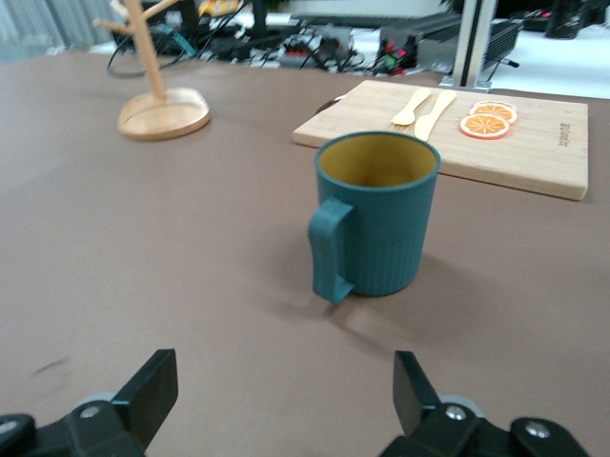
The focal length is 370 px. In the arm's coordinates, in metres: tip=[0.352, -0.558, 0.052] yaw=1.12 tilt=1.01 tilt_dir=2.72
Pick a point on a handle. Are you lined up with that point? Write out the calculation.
Handle: pixel (331, 286)
Spot straight below the gripper: (296, 434)
Gap right in the image: about 0.025 m
Gap up in the image: about 0.082 m
Image right, in the arm's axes = (cos(yaw), sin(yaw)) = (cos(1.12), sin(1.12)) = (0.436, 0.900)
Image up, in the arm's axes = (-sin(yaw), cos(yaw)) = (-0.900, 0.436)
Move = gap right * image right + gap up * image up = 0.025 * (0.436, 0.900) + 0.082 * (-0.900, 0.436) = (-0.063, 0.058) m
Goal = tip + move = (0.352, -0.558) + (-0.063, 0.058) = (0.289, -0.500) m
Length of the move = sqrt((-0.063)^2 + 0.058^2) = 0.086 m
Lined up (within 0.02 m)? 0.086 >= 0.02, so no
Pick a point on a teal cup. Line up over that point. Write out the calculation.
Teal cup: pixel (376, 175)
Spot straight below the gripper: (296, 434)
Gap right in the image: about 0.066 m
Gap up in the image: about 0.167 m
Image right, in the arm's axes = (cos(yaw), sin(yaw)) = (cos(1.12), sin(1.12)) = (0.436, 0.900)
Image up, in the arm's axes = (-sin(yaw), cos(yaw)) = (-0.900, 0.436)
Move = gap right * image right + gap up * image up = 0.066 * (0.436, 0.900) + 0.167 * (-0.900, 0.436) = (-0.122, 0.132) m
Goal = tip + move = (0.352, -0.558) + (-0.122, 0.132) = (0.230, -0.426) m
Length of the move = sqrt((-0.122)^2 + 0.132^2) = 0.180 m
Lined up before moving (within 0.02 m)? 0.180 >= 0.02, so no
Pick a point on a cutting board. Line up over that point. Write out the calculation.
Cutting board: pixel (540, 157)
Spot straight below the gripper: (296, 434)
Gap right in the image: about 0.261 m
Gap up in the image: about 0.266 m
Image right, in the arm's axes = (cos(yaw), sin(yaw)) = (cos(1.12), sin(1.12)) = (0.436, 0.900)
Image up, in the arm's axes = (-sin(yaw), cos(yaw)) = (-0.900, 0.436)
Move = gap right * image right + gap up * image up = 0.261 * (0.436, 0.900) + 0.266 * (-0.900, 0.436) = (-0.126, 0.351) m
Goal = tip + move = (0.352, -0.558) + (-0.126, 0.351) = (0.226, -0.207) m
Length of the move = sqrt((-0.126)^2 + 0.351^2) = 0.373 m
Lined up before moving (within 0.02 m)? 0.373 >= 0.02, so no
